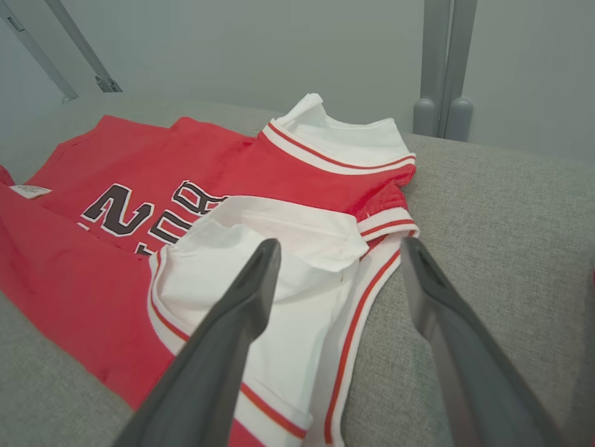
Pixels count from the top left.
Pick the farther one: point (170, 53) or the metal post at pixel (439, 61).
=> Point (170, 53).
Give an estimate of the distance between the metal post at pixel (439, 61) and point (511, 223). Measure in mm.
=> 389 mm.
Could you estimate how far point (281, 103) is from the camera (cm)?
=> 69.1 cm.
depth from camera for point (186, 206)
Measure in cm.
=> 26.0 cm.
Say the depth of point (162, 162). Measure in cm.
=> 30.4 cm.
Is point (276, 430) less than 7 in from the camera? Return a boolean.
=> True
